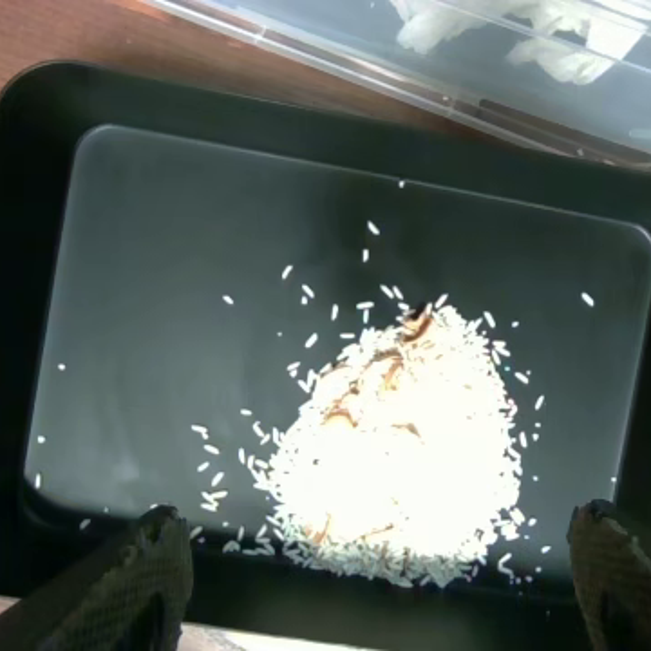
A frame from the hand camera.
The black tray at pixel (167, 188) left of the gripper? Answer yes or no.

yes

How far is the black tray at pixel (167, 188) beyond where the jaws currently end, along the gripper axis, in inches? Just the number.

6.6

